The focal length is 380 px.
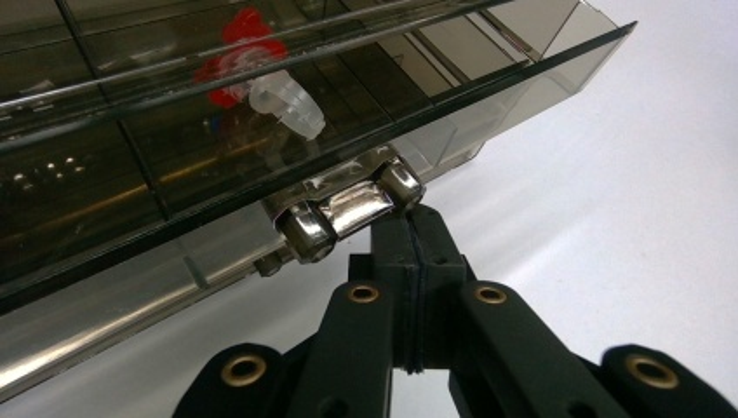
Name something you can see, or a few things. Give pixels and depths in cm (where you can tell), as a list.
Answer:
- shiny metal latch (343,213): 8.2 cm
- smoked plastic organizer box (105,183)

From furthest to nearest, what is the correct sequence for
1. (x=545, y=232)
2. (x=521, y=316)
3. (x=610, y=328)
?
(x=545, y=232) > (x=610, y=328) > (x=521, y=316)

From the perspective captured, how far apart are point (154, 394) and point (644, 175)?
29.2 cm

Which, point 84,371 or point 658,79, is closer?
point 84,371

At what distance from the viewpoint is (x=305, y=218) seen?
0.250 ft

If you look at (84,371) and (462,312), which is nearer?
(462,312)

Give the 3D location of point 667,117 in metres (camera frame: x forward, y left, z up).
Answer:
(0.275, -0.219, 0.067)

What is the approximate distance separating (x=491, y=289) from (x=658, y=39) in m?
0.378

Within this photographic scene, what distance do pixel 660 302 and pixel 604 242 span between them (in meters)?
0.039

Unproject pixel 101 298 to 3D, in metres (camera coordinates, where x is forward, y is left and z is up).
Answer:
(0.067, 0.048, -0.016)

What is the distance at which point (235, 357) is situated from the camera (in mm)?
56

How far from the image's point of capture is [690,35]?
0.336m

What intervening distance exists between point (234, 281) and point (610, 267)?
0.192 meters

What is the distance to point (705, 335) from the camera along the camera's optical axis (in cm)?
19.3

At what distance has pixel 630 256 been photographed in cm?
20.9

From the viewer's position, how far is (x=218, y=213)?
0.066 m

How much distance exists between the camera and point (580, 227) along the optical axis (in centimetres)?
21.3

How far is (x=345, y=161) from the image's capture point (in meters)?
0.080
